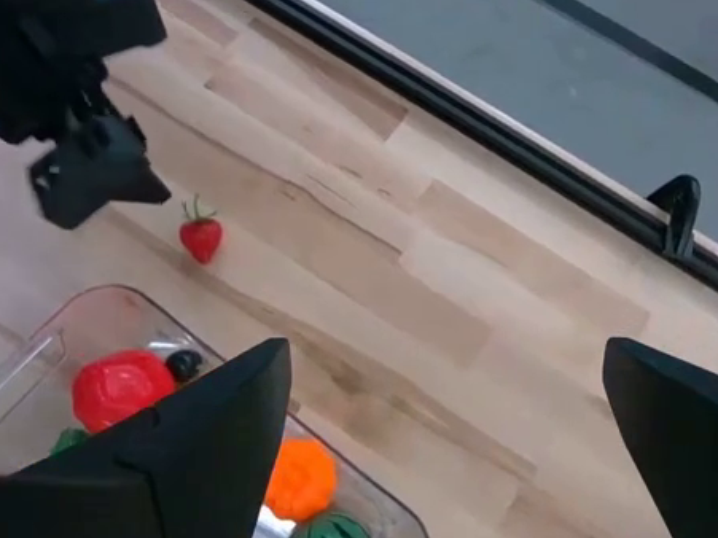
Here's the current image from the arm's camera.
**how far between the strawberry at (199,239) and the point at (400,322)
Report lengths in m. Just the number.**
0.167

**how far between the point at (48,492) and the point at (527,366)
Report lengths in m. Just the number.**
0.401

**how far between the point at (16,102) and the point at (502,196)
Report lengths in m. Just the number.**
0.345

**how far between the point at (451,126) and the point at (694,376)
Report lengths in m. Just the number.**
0.420

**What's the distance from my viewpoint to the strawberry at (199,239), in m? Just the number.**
0.410

